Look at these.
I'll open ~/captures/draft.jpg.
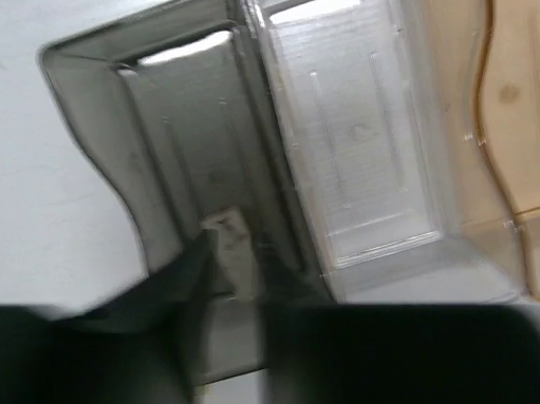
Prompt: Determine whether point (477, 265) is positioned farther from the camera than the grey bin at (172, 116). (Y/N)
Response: Y

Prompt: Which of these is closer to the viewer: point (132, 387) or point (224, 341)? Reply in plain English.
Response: Going with point (132, 387).

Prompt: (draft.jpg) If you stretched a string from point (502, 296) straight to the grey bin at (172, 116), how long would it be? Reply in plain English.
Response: Around 222 millimeters.

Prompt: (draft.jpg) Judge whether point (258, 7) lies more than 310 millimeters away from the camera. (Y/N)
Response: N

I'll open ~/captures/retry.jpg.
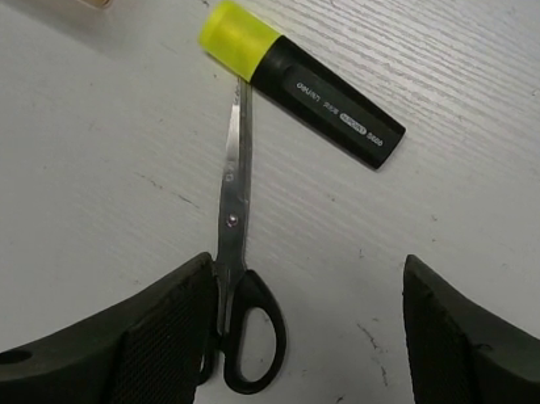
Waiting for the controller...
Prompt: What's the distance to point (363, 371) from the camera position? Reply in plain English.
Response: It's roughly 254 millimeters from the lens.

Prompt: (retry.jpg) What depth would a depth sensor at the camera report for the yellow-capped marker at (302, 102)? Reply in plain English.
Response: About 238 millimeters.

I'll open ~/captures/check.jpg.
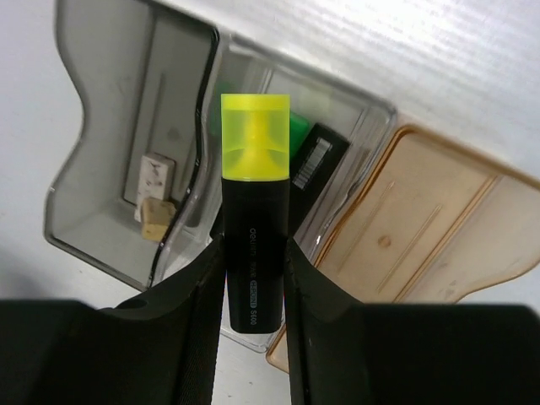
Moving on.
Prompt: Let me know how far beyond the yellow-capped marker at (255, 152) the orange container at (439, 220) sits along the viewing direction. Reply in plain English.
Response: The orange container at (439, 220) sits 87 millimeters further back.

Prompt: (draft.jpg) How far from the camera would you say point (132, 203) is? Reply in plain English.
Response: 195 millimeters or so.

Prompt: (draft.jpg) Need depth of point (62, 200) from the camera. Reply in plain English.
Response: It's about 227 millimeters away.

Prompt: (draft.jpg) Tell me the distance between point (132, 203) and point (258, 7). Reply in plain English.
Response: Best guess: 114 millimeters.

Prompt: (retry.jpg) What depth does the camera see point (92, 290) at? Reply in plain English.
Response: Roughly 282 millimeters from the viewpoint.

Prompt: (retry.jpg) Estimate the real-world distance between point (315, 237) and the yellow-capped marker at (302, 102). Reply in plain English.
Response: About 65 millimeters apart.

